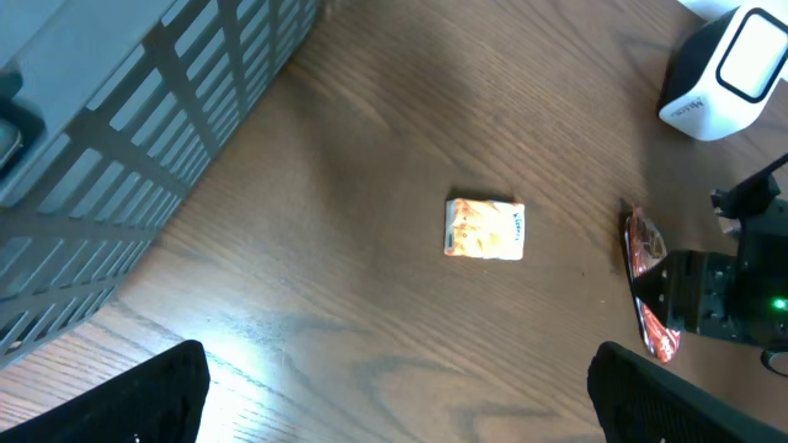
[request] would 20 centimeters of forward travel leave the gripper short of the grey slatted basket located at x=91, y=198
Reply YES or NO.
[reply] NO.
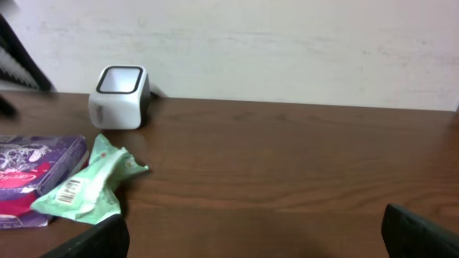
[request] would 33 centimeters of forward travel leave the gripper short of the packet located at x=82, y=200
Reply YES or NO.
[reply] NO.
